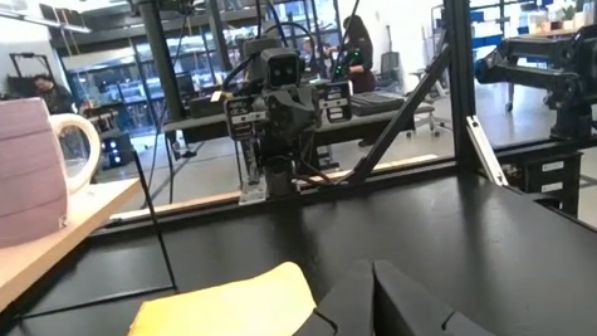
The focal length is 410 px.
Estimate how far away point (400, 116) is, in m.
0.74
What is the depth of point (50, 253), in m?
0.29
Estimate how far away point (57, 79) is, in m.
4.25
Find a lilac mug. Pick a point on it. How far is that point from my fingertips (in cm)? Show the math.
Where the fingertips would meet: at (371, 281), depth ≈ 11.0 cm
Lilac mug: at (1, 186), depth ≈ 28.5 cm
Forward = object depth − fingertip depth = 28.5 − 11.0 = 17.5 cm
Right of the fingertips ≈ -24.5 cm
Down from the fingertips ≈ -3.5 cm
Total distance = √(forward² + right² + down²) = √(17.5² + (-24.5)² + (-3.5)²) = 30.3 cm
